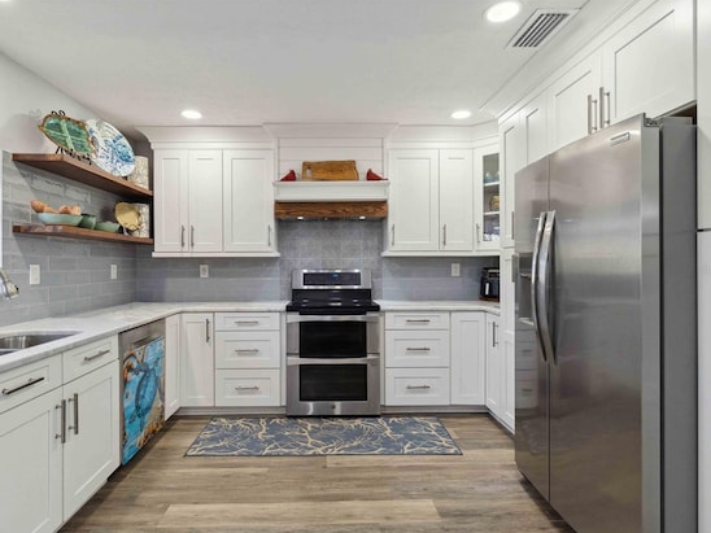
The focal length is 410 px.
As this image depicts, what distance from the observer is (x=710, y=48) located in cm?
143

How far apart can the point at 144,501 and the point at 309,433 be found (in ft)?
3.89

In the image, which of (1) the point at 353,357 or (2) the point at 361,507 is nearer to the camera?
(2) the point at 361,507

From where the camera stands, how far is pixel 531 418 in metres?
2.17

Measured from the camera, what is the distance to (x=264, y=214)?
3.57 metres

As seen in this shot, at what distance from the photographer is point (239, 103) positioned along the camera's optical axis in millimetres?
2982

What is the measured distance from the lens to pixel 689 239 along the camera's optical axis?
1491 mm

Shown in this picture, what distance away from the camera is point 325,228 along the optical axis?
390 centimetres

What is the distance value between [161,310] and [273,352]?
3.04ft

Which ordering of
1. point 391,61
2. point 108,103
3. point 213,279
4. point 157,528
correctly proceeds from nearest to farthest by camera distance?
point 157,528 < point 391,61 < point 108,103 < point 213,279

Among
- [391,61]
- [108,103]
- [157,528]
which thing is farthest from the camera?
[108,103]

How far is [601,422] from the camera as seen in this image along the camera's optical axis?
1.64 meters

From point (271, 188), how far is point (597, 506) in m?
3.00

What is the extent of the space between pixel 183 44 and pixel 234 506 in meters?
2.45

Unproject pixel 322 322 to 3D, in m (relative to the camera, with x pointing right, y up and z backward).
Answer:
(-0.28, -0.46, -3.34)

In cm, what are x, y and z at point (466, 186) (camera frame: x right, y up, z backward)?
(96, 70, -367)

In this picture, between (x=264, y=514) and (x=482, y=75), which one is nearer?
(x=264, y=514)

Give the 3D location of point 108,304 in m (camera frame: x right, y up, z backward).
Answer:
(-2.04, -0.31, -3.27)

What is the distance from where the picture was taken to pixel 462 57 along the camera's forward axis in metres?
2.43

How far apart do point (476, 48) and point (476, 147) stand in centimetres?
139

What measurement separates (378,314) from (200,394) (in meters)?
1.59

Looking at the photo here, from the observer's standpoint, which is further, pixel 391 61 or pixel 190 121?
pixel 190 121

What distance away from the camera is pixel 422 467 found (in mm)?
2530
